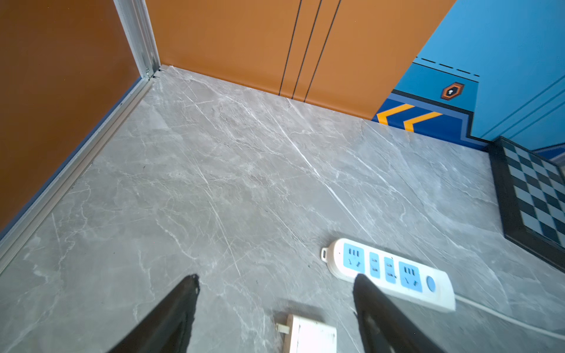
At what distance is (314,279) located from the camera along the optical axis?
0.964 ft

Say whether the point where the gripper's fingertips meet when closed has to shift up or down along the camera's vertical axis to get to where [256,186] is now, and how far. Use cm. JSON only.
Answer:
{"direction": "up", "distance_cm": 2.7}

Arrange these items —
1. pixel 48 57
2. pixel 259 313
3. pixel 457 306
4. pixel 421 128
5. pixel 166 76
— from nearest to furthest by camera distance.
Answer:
pixel 259 313, pixel 48 57, pixel 457 306, pixel 166 76, pixel 421 128

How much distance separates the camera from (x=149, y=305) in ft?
0.786

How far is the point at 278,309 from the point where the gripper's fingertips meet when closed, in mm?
208

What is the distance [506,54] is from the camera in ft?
1.359

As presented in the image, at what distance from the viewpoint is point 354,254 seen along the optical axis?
0.971 ft

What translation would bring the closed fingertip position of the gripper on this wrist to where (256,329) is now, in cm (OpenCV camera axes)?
(-2.6, 13.4, 15.5)

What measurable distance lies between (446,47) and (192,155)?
56.0 centimetres

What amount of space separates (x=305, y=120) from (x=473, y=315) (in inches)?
17.46

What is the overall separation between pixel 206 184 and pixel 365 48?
0.429m

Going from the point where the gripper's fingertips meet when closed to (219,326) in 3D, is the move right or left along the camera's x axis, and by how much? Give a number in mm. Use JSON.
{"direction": "left", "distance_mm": 70}

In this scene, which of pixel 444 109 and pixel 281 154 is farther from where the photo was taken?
pixel 444 109

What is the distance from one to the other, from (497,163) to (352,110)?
1.313 ft

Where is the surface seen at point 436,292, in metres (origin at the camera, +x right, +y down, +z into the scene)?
(0.235, 0.164, 0.291)

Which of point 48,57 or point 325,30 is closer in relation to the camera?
point 48,57

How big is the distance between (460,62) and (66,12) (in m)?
0.735

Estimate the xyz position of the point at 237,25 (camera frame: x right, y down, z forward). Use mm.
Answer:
(-84, -299, 428)

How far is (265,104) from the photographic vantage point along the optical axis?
1.581 feet

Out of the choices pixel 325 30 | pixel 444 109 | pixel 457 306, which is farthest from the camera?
pixel 444 109

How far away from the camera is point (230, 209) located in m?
0.325

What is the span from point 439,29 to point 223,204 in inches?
20.72

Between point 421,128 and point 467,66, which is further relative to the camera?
point 421,128

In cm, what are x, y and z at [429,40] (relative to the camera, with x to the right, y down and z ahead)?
(31.8, -25.8, 41.2)

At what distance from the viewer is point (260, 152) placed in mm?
400

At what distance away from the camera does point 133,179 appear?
31.8cm

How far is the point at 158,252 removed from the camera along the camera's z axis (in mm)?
271
